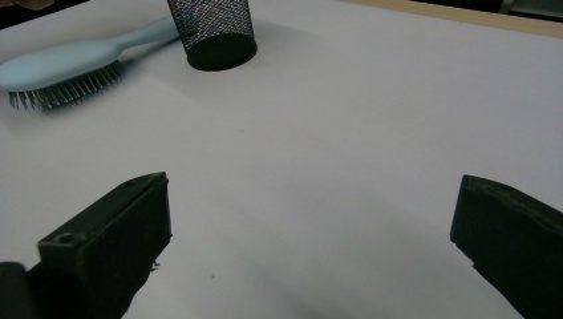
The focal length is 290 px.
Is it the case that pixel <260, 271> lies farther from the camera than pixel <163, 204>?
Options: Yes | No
Yes
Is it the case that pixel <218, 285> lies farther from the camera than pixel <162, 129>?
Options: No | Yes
No
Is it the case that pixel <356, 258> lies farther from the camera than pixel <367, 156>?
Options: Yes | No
No
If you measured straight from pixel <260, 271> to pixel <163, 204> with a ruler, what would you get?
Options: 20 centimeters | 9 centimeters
9 centimeters
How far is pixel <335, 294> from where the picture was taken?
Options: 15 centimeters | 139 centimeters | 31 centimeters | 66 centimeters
15 centimeters
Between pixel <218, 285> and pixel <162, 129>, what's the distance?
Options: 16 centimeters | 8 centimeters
16 centimeters
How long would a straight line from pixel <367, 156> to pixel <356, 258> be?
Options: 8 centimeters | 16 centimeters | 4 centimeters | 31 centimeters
8 centimeters
